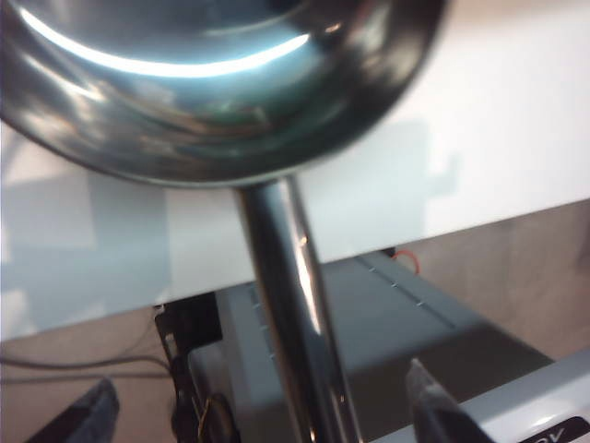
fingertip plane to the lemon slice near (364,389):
Can't see any lemon slice
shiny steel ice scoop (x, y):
(221,82)
